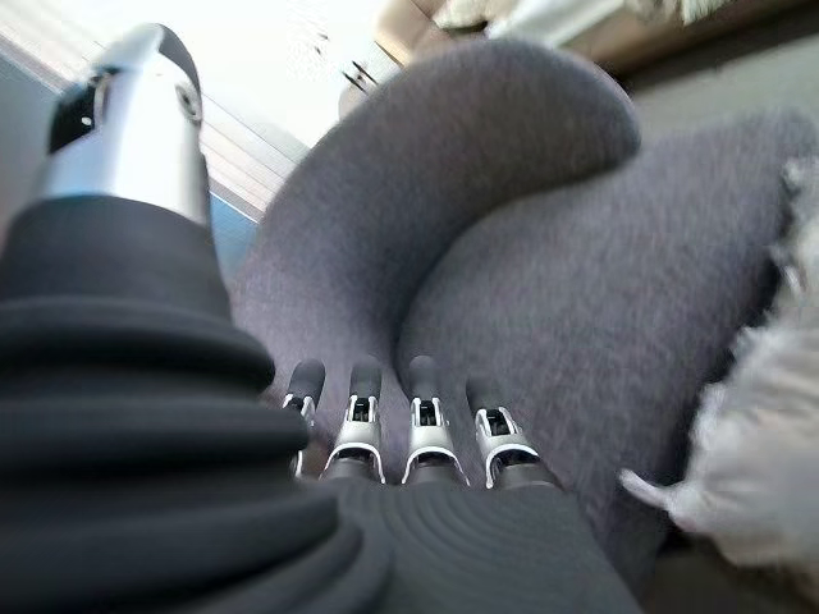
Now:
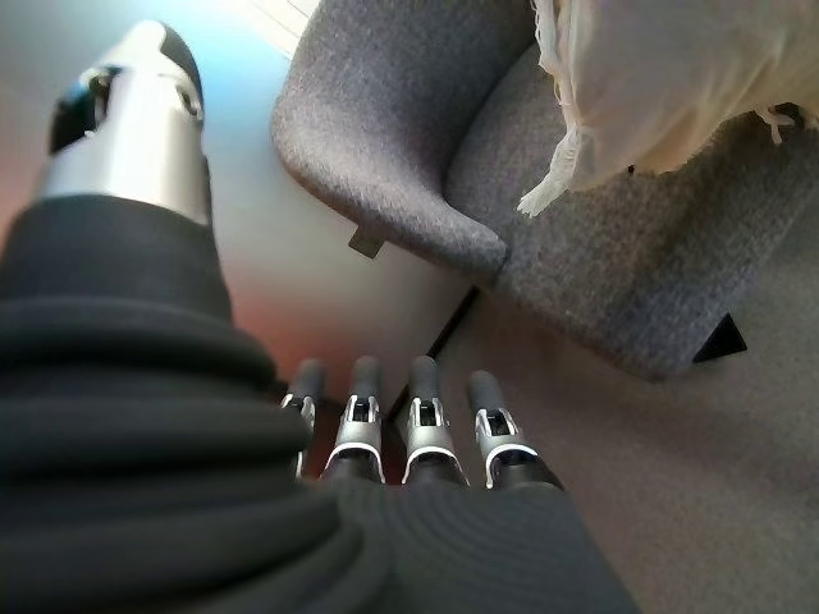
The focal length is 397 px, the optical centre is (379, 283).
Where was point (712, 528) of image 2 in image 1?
out of view
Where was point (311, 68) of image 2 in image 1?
[271, 237]
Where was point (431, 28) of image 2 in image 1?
[384, 207]
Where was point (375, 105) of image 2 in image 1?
[330, 270]
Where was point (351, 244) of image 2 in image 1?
hidden
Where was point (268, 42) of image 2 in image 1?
[234, 208]
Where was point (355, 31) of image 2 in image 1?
[315, 206]
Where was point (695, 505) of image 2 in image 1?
out of view
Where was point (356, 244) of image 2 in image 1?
hidden
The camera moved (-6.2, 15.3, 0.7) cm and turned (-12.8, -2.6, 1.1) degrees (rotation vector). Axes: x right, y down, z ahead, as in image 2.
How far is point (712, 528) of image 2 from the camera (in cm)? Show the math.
In image 1: out of view, so can't triangulate
Depth by eye: about 56.9 cm
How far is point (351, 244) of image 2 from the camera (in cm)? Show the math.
In image 1: hidden, so can't triangulate
Depth by eye: about 110.8 cm
